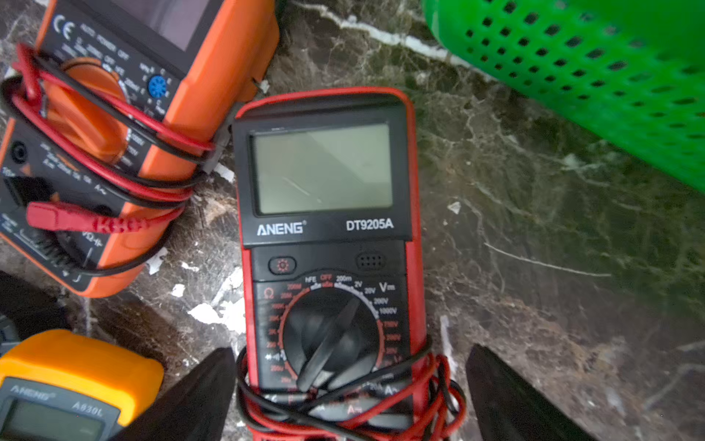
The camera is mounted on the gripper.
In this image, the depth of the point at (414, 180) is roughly 0.110 m.
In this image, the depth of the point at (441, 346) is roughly 0.141 m.
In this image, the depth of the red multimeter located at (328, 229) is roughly 0.112 m.
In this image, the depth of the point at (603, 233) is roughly 0.131 m.
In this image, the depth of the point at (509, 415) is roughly 0.072 m.
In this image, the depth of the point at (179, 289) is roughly 0.156 m.
